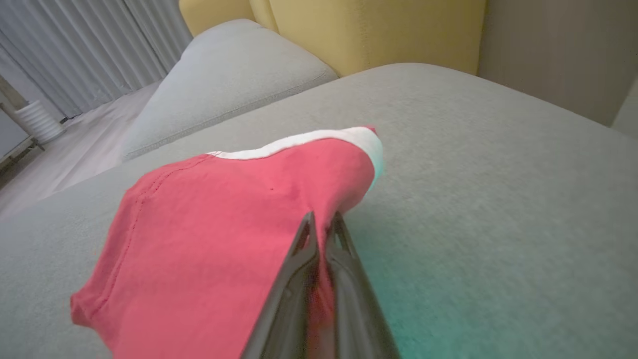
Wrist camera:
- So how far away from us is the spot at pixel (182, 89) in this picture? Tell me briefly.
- Estimated at 66.2 centimeters.
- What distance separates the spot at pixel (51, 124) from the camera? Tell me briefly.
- Roughly 238.2 centimeters from the viewpoint.
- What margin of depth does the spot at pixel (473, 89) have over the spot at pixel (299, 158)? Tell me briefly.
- 14.6 centimeters behind.
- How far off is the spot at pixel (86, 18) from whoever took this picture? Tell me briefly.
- Close to 250.4 centimeters.
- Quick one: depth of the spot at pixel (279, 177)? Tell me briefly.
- Maybe 12.4 centimeters.
